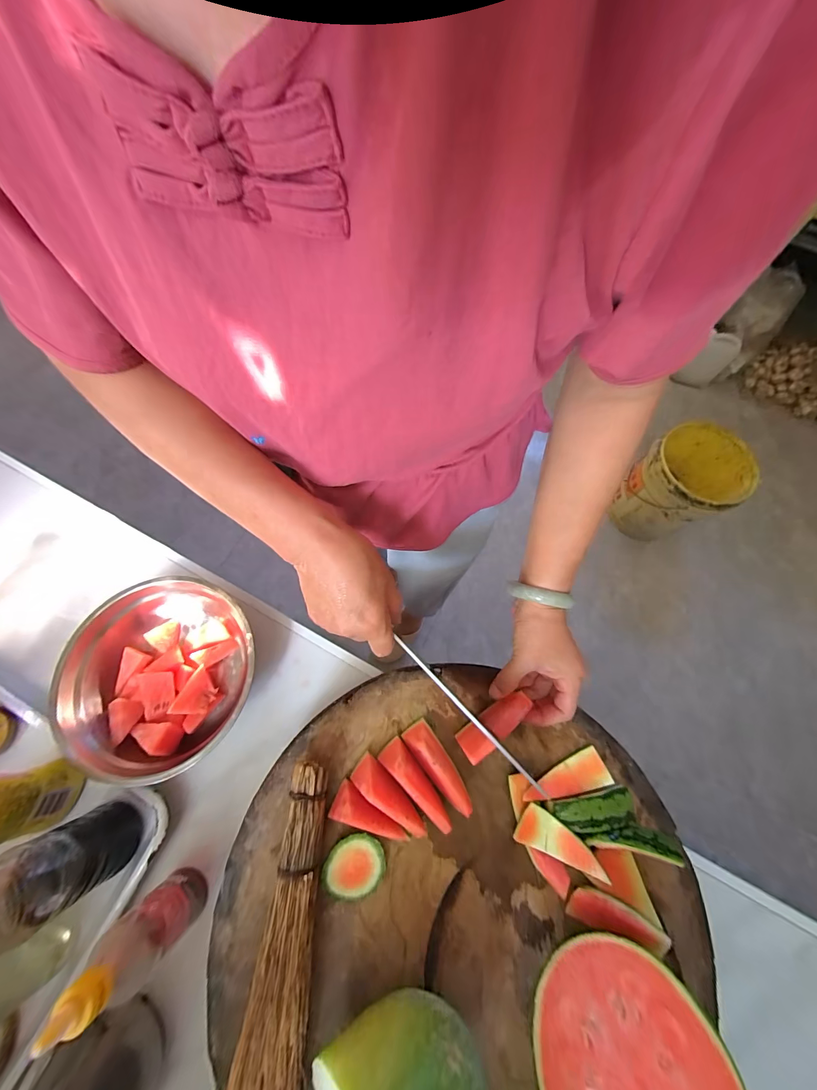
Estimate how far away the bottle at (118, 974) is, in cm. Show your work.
Edge pixels: (195, 867), (34, 1059)
Actual size ≈ 23.5 cm
Size in pixels = √((195 - 34)² + (1059 - 867)²) = 251 px
Focal length ≈ 360 px
Distance = focal length · actual size / size in pixels = 360 · 23.5 / 251 = 33.7 cm
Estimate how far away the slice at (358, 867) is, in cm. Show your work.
Edge pixels: (355, 833), (355, 900)
Actual size ≈ 6.7 cm
Size in pixels = 900 - 833 = 67 px
Distance = focal length · actual size / size in pixels = 360 · 6.7 / 67 = 36.0 cm
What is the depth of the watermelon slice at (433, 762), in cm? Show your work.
Edge pixels: (410, 725), (472, 812)
Actual size ≈ 11.1 cm
Size in pixels = √((472 - 410)² + (812 - 725)²) = 107 px
Distance = focal length · actual size / size in pixels = 360 · 11.1 / 107 = 37.3 cm
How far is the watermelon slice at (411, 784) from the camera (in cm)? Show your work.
Edge pixels: (386, 745), (450, 831)
Actual size ≈ 10.8 cm
Size in pixels = √((450 - 386)² + (831 - 745)²) = 107 px
Distance = focal length · actual size / size in pixels = 360 · 10.8 / 107 = 36.3 cm
